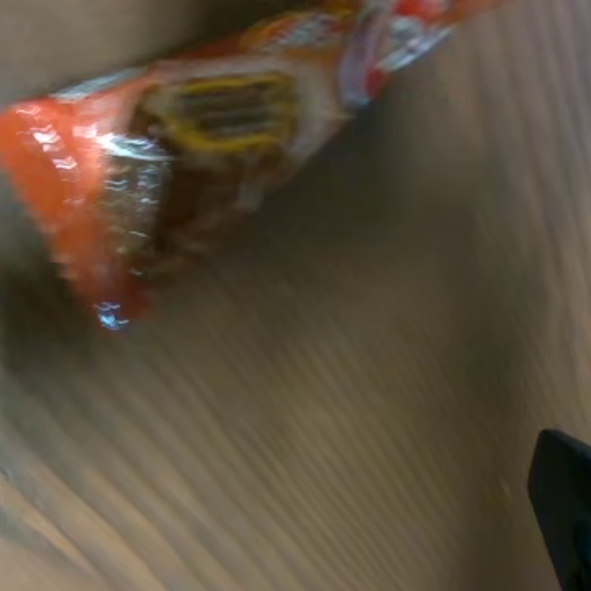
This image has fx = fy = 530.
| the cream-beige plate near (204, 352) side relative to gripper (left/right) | not found |
